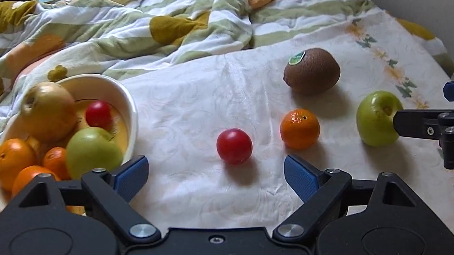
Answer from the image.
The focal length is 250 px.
Is the pixel column number of the cream bowl @ (96, 87) lower than that of the image's centre column?
Yes.
If this photo were flipped vertically, top to bottom, would the red round fruit @ (234, 143) be on the right or left side of the green apple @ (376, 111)?
Left.
Does nudging the green apple on its left side, as the camera sees it, move it closer or farther, relative to the red round fruit @ (234, 143)?
Farther.
Which way should the camera pan to bring the cream bowl @ (96, 87) to the centre of the view, left or right?
Left.
